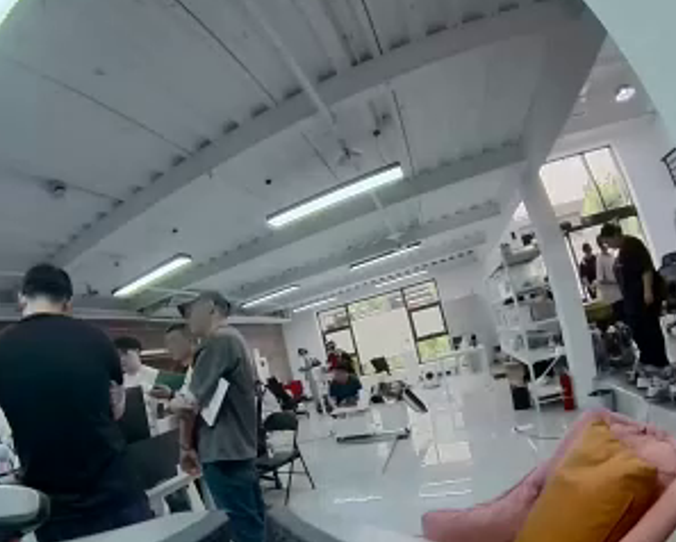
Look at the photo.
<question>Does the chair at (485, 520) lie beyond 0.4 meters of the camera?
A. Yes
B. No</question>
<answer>A. Yes</answer>
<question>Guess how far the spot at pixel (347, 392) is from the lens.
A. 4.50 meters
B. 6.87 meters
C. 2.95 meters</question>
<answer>A. 4.50 meters</answer>
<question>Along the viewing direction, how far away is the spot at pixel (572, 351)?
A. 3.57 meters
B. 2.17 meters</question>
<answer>A. 3.57 meters</answer>
